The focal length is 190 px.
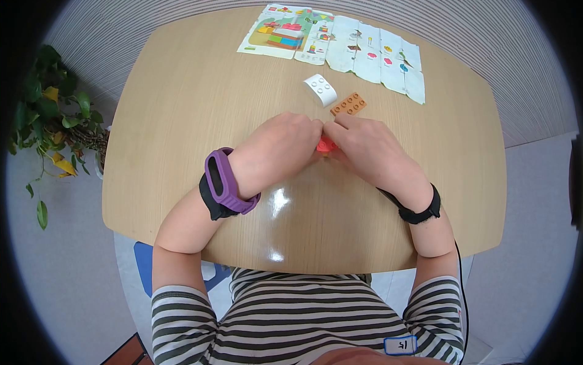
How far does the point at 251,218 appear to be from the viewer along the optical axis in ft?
0.968

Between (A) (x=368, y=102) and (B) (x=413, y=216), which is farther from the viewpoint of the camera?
(A) (x=368, y=102)

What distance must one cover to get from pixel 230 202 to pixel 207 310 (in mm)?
149

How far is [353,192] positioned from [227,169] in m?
0.210

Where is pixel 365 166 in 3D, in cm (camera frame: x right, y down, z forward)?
(7.6, -1.6, 18.5)

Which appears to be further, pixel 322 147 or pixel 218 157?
pixel 322 147

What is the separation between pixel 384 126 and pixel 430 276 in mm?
249

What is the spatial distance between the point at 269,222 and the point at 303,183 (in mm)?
82

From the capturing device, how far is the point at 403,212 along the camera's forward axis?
0.214 m

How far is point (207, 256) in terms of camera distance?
0.291 metres

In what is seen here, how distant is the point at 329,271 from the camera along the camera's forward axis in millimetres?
292

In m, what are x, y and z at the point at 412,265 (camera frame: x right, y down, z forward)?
(0.242, 0.167, 0.295)

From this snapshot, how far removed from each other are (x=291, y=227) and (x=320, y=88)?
0.234 meters

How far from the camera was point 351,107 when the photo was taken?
294 millimetres

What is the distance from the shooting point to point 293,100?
12.01 inches

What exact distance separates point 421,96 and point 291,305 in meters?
0.457

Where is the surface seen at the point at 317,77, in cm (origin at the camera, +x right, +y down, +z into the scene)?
(4.5, -18.0, 28.7)

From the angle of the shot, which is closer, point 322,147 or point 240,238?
point 322,147

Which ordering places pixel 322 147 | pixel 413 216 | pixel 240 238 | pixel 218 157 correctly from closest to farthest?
1. pixel 218 157
2. pixel 413 216
3. pixel 322 147
4. pixel 240 238

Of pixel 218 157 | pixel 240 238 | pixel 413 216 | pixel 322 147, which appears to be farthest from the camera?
pixel 240 238

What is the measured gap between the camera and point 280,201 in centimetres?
29.7

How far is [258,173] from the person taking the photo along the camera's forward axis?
0.172 meters

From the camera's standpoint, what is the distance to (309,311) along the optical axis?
0.203m
